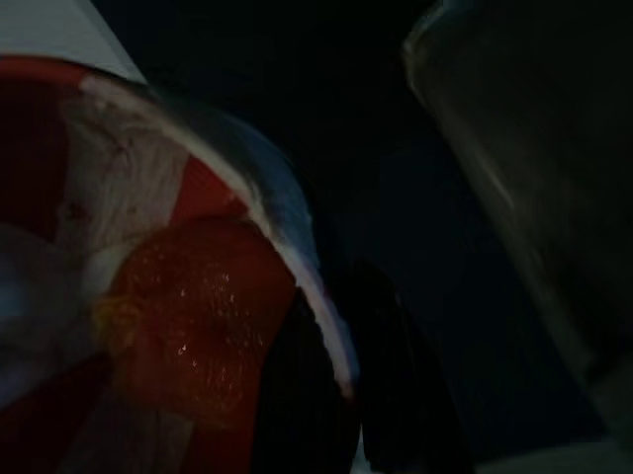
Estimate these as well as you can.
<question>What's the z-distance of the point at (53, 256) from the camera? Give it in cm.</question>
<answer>13.8 centimeters or so.</answer>
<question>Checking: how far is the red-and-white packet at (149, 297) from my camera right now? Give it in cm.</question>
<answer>It's 12.6 centimeters away.</answer>
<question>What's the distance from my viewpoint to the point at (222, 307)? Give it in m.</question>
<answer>0.117 meters, roughly.</answer>
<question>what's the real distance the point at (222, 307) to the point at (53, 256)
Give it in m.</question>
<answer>roughly 0.068 meters</answer>
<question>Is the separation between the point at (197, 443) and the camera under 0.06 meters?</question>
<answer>No.</answer>
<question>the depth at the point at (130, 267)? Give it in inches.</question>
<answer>The camera is 5.1 inches from the point at (130, 267).</answer>
